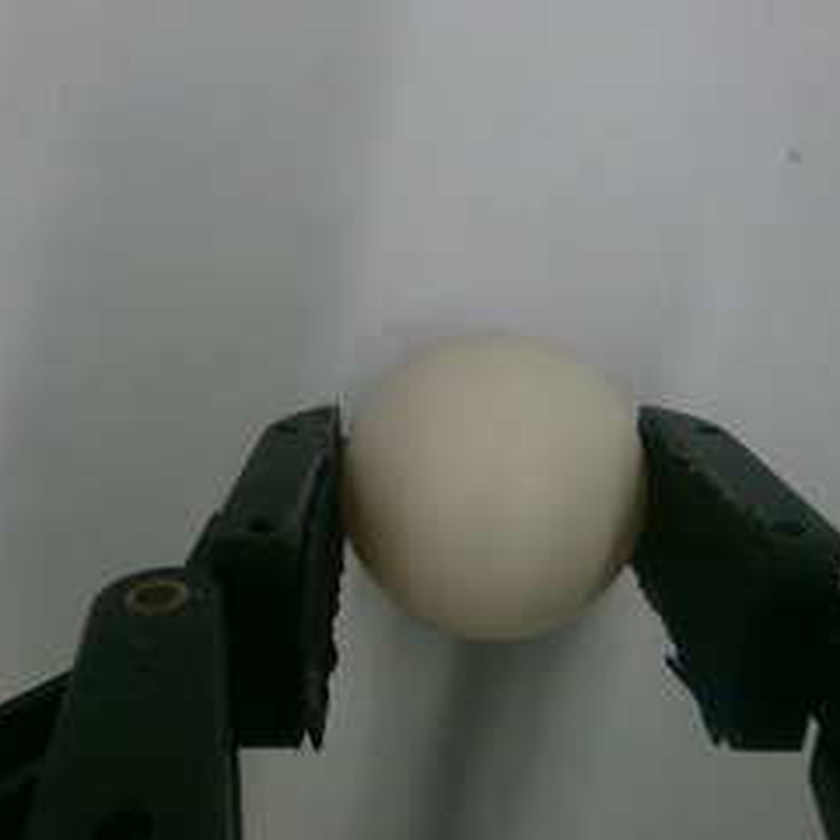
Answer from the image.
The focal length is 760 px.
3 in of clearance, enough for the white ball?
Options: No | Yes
Yes

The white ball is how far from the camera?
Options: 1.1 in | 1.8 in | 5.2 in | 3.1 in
3.1 in

